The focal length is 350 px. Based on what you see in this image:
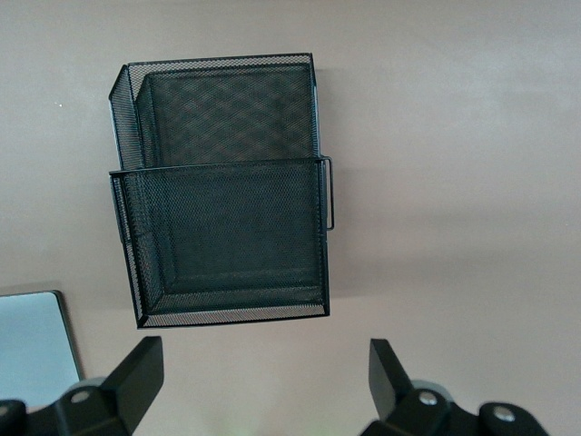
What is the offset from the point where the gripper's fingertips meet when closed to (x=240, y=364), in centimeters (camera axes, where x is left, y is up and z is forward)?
(8.3, -20.0, 46.2)

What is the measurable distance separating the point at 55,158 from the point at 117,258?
18.2 centimetres

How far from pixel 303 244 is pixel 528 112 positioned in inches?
16.07

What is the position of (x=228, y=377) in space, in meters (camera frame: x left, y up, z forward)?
(0.116, -0.285, 0.631)

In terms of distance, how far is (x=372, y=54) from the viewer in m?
0.520

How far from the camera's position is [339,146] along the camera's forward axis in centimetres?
54.7

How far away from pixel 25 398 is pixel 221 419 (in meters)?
0.353

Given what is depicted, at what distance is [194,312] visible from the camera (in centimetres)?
46.0

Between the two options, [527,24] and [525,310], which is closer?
[527,24]

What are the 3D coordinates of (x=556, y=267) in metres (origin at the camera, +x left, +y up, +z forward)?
(-0.451, -0.082, 0.597)

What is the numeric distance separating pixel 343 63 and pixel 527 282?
48.3cm

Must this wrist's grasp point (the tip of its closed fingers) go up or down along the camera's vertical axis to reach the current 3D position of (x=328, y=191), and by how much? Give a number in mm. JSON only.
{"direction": "up", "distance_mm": 94}

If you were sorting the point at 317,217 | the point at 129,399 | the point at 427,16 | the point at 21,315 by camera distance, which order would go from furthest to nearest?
the point at 21,315 → the point at 427,16 → the point at 317,217 → the point at 129,399

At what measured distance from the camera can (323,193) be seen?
1.405ft

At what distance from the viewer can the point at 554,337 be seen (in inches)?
24.59

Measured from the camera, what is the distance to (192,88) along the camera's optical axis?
0.524 meters

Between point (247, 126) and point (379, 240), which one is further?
point (379, 240)

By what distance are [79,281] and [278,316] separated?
0.370 meters

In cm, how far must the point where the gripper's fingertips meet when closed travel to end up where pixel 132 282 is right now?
32.6

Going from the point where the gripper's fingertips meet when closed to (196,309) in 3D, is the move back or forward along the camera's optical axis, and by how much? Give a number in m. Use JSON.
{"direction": "forward", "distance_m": 0.303}

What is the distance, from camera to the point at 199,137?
0.540 meters

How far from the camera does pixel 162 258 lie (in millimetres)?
543

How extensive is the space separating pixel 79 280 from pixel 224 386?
0.313 m

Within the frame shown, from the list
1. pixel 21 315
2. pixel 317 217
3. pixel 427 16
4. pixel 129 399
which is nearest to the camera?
pixel 129 399

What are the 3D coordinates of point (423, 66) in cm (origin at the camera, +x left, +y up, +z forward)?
(-19.6, 22.9, 52.4)

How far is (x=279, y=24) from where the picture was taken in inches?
20.01
